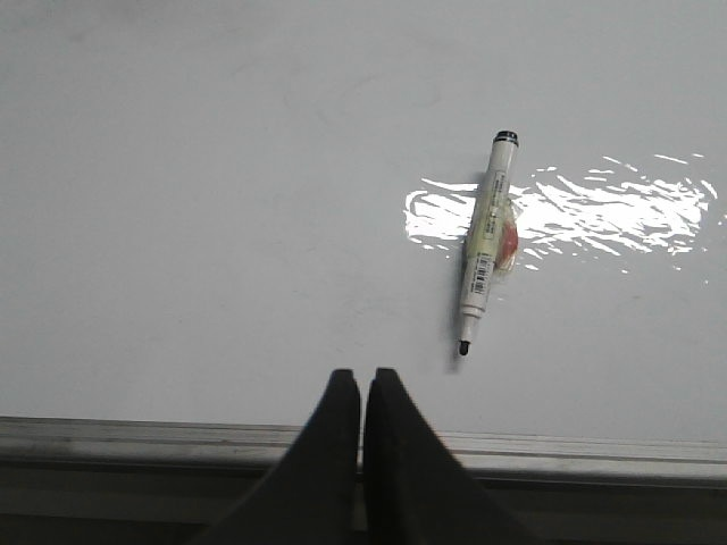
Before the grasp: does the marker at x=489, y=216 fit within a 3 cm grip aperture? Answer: yep
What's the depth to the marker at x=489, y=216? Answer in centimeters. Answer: roughly 32.4 cm
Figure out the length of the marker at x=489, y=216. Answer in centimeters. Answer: roughly 13.5 cm
